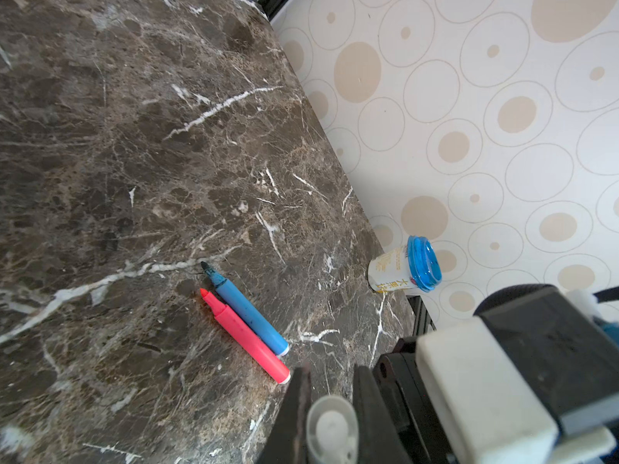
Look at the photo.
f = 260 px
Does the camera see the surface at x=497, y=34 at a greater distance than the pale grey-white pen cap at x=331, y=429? Yes.
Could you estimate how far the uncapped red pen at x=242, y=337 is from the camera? Maybe 24.4 centimeters.
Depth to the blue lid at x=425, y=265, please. Close to 41.7 centimeters.
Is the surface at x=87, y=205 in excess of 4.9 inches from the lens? Yes.
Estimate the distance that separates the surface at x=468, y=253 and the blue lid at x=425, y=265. It's about 23.7 centimeters.
